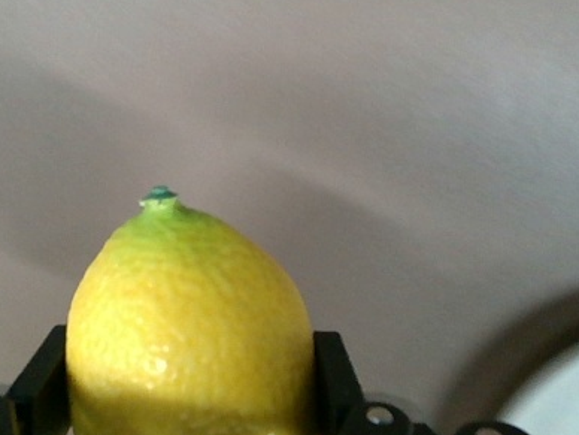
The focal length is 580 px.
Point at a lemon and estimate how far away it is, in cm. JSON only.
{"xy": [188, 349], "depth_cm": 12.2}
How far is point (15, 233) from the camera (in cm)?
26.0
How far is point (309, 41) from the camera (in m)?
0.238
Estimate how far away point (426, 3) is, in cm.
23.4
